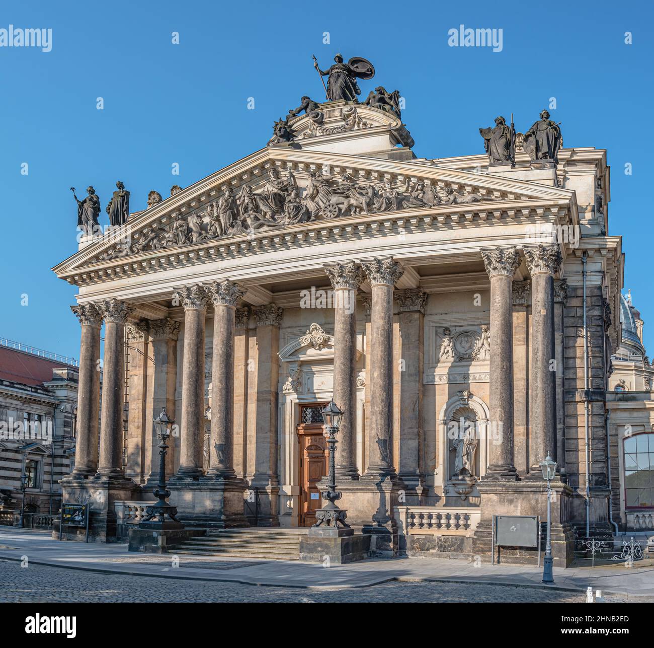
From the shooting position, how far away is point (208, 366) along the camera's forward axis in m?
39.0

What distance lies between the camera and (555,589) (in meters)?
21.1

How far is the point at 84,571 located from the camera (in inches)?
941

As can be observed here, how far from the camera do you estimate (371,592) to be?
789 inches

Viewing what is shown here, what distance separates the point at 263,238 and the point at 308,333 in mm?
5127

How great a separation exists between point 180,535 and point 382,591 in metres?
12.2

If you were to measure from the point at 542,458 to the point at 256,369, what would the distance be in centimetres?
1390

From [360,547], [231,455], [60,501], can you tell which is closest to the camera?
[360,547]

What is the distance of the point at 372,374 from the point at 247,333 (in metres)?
8.75

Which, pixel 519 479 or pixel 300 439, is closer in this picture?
pixel 519 479

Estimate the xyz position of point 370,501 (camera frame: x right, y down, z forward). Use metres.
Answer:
(1.47, 5.99, 29.81)

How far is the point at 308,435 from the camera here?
121ft

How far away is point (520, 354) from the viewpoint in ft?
107

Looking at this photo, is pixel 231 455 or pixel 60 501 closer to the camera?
pixel 231 455

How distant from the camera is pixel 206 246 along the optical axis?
34.7m

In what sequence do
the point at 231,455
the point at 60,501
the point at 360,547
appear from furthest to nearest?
the point at 60,501 → the point at 231,455 → the point at 360,547

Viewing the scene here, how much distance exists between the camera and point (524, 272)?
32.5 metres

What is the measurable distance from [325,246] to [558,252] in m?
8.46

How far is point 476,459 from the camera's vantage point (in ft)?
109

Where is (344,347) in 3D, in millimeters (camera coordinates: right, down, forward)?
(626, 834, 31844)

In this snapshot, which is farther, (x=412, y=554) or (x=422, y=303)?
(x=422, y=303)

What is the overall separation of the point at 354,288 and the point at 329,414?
634cm

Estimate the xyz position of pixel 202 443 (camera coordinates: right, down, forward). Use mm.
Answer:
(-4895, 4707, 34875)
